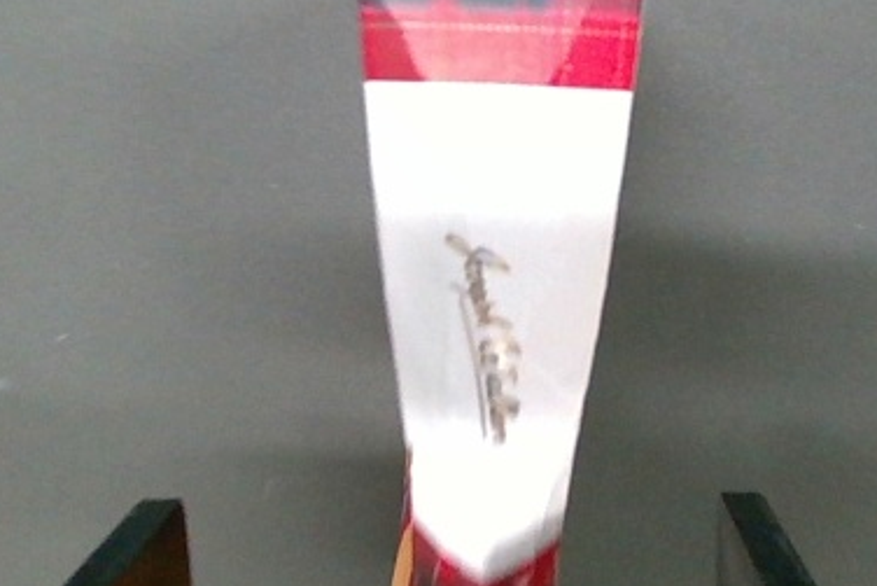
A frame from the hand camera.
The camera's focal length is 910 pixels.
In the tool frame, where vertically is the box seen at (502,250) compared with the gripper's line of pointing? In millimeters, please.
52 up

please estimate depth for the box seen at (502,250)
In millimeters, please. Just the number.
133

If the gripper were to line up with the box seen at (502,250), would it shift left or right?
right

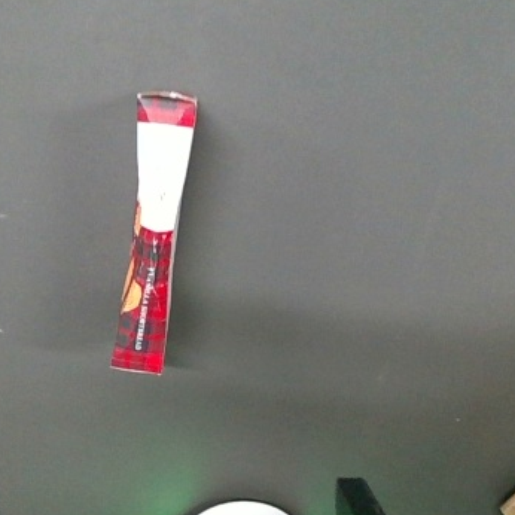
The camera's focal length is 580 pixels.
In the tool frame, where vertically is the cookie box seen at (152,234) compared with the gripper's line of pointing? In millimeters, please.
57 up

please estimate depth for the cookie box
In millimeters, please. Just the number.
413

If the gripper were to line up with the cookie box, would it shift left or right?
left

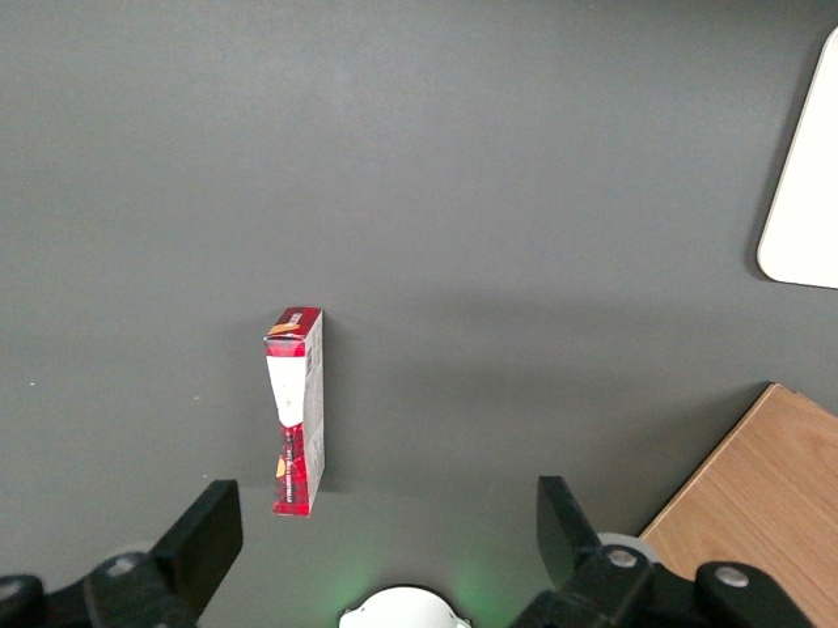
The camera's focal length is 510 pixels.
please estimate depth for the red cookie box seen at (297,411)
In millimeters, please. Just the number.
517

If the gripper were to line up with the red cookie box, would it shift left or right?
left

